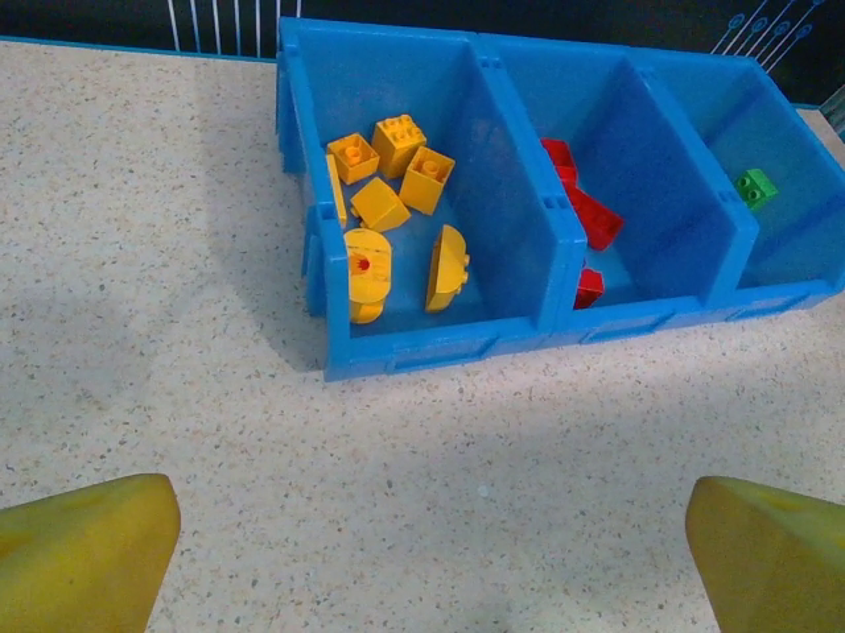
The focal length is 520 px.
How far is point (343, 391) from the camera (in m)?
0.352
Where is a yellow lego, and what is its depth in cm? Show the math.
Location: (450, 260)
Opposite edges: (444, 308), (454, 228)
Apparent size = √((454 − 444)² + (308 − 228)²) = 81 px
True size ≈ 6.3 cm
Distance = focal length × true size ÷ apparent size = 520 × 6.3 ÷ 81 = 40.4 cm
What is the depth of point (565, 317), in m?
0.348
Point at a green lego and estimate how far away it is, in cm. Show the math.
Location: (755, 187)
Opposite edges: (744, 174), (766, 201)
Apparent size = √((766 − 744)² + (201 − 174)²) = 35 px
True size ≈ 3.4 cm
Distance = focal length × true size ÷ apparent size = 520 × 3.4 ÷ 35 = 50.5 cm
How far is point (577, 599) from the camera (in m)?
0.325
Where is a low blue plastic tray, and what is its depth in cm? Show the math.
Location: (662, 125)
Opposite edges: (543, 40), (589, 340)
Apparent size = √((589 − 543)² + (340 − 40)²) = 304 px
True size ≈ 24.7 cm
Distance = focal length × true size ÷ apparent size = 520 × 24.7 ÷ 304 = 42.2 cm
